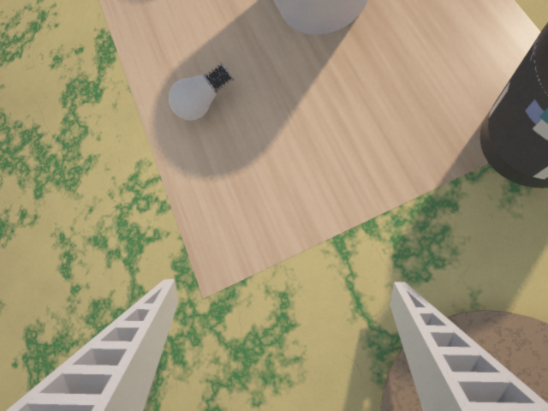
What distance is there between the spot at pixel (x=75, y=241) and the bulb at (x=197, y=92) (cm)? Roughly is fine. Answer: It comes to 13 cm.
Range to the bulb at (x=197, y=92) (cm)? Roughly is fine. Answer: Around 22 cm.
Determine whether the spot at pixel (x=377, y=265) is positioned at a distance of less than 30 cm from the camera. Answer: Yes.
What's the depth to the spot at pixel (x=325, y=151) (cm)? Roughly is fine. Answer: Around 21 cm.
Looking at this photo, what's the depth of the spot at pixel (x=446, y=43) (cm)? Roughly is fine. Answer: I'd say 20 cm.
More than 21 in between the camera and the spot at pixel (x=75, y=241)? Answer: No.
